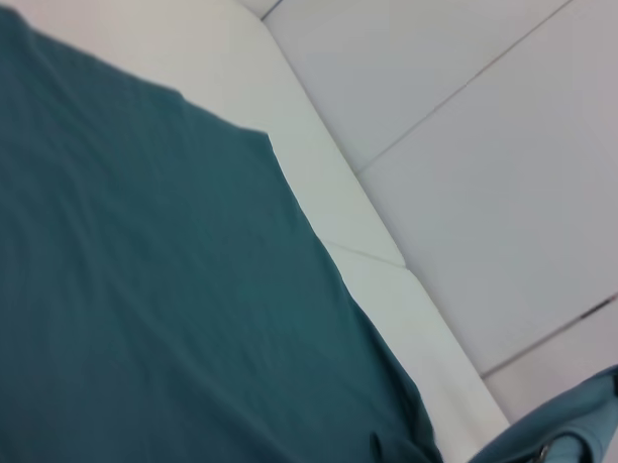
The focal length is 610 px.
Which one is less deep in the scene, the point at [301, 168] or the point at [314, 314]? the point at [314, 314]
camera to the point at [234, 427] distance pls
(Unit: m) Round it. 0.39 metres
Less than 1.9 metres between the lens and the point at [374, 84]? Answer yes or no. yes
Which of the point at [617, 346] and the point at [398, 92] is at the greater distance from the camera? the point at [398, 92]
What distance separates the point at [252, 390] from the camera, in m? Round it. 0.43 metres
How far apart, point to point, are the point at [398, 92] and the point at [252, 390], in m? Round it. 0.74 metres
If I drew a straight line from the point at [234, 427] to the point at [374, 84], how long would it be, in m? Round it. 0.80 metres
